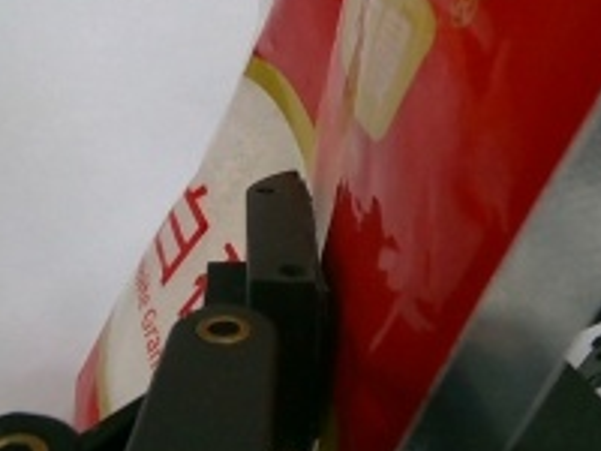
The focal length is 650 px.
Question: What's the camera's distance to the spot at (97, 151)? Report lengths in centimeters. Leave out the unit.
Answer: 26.5

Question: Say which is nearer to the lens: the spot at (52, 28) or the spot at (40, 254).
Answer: spot at (40, 254)

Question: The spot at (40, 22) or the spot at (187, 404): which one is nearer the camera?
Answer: spot at (187, 404)

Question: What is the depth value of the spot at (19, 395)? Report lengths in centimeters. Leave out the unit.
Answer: 20.0

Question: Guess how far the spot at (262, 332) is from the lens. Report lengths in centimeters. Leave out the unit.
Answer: 7.4

